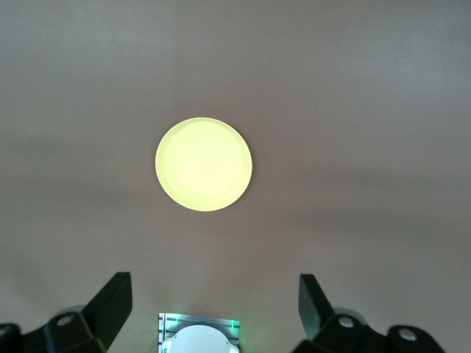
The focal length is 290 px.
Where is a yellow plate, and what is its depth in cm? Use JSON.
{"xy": [203, 159], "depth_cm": 55.6}
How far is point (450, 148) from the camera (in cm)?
54.0
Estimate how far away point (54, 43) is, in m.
0.508
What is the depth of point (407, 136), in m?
0.536
